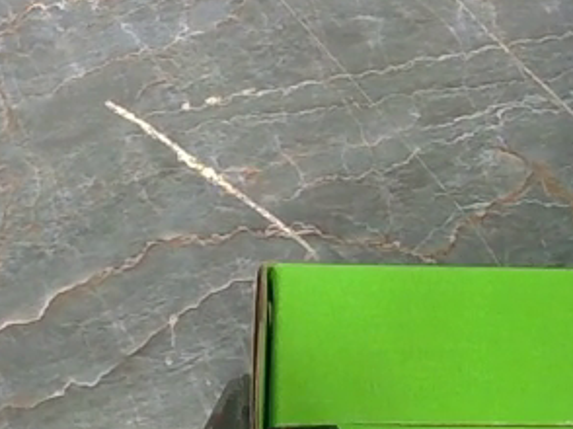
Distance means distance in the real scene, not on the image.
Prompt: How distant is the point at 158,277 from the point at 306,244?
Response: Straight-line distance, the point at 306,244 to the point at 158,277: 38 mm.

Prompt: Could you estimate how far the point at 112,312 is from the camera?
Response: The distance between the lens and the point at 112,312 is 189 mm.

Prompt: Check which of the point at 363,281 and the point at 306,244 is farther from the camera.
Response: Comparing how far the point at 363,281 and the point at 306,244 are from the camera, the farther is the point at 306,244.

